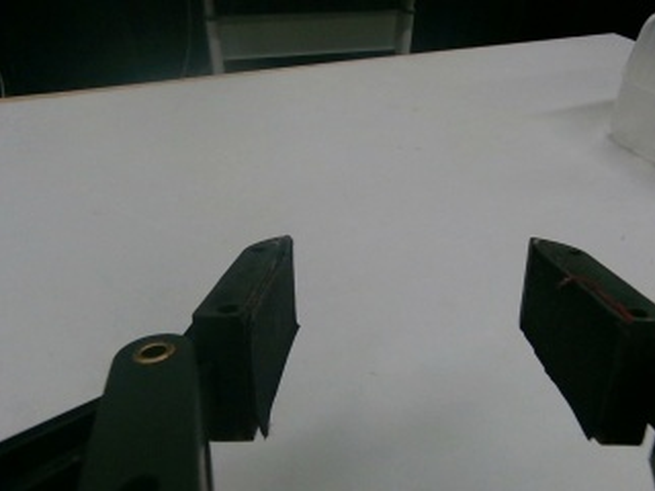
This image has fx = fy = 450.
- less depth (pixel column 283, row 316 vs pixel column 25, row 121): Pixel column 283, row 316.
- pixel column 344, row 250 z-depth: 25.0cm.
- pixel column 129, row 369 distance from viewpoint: 6.4cm.
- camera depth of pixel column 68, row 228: 26.2cm.
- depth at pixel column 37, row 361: 19.7cm.
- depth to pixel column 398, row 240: 25.6cm.
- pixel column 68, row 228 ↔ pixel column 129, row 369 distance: 23.2cm.
